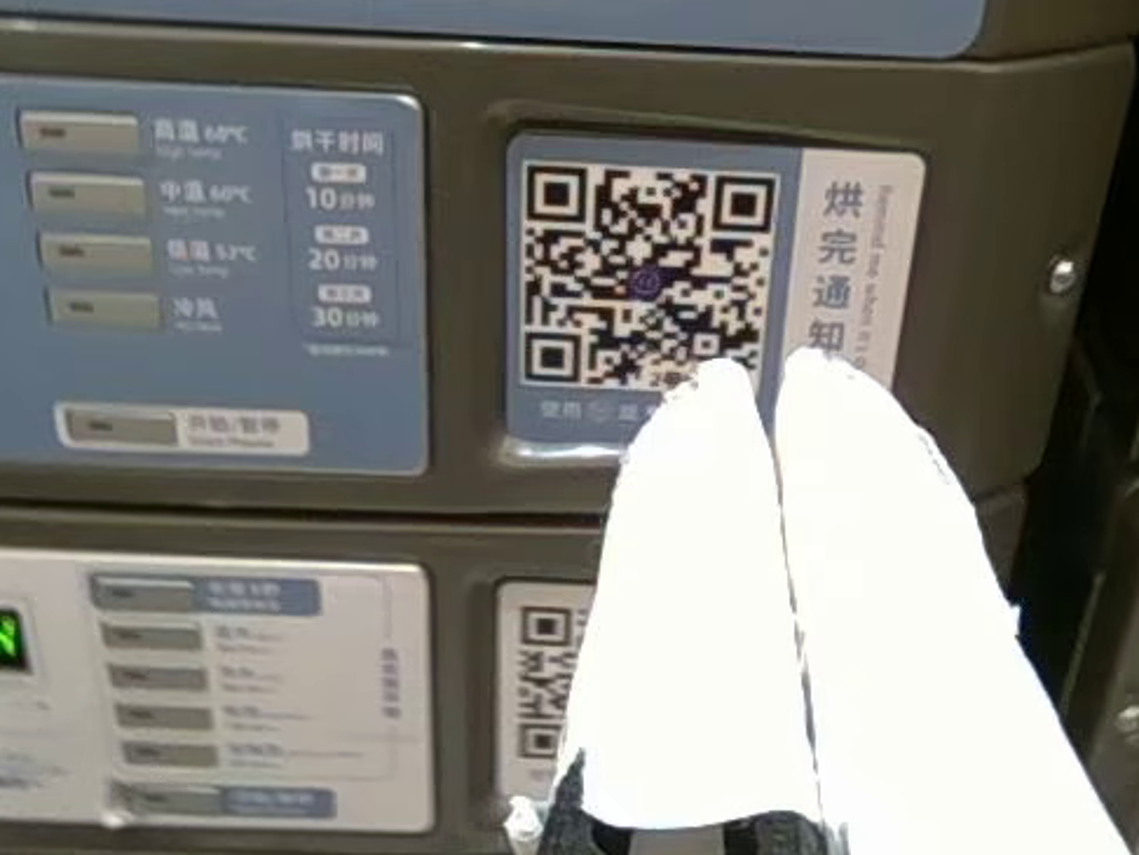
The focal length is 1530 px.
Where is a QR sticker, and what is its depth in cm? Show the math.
Position in the image: (643, 235)
Endpoints: (520, 272), (771, 284)
Apparent size = √((771 − 520)² + (284 − 272)²) = 251 px
True size ≈ 6.2 cm
Distance = focal length × true size / apparent size = 1530 × 6.2 / 251 = 37.8 cm
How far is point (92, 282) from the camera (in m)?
0.369
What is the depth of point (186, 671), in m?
0.438
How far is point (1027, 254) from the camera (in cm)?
38.7
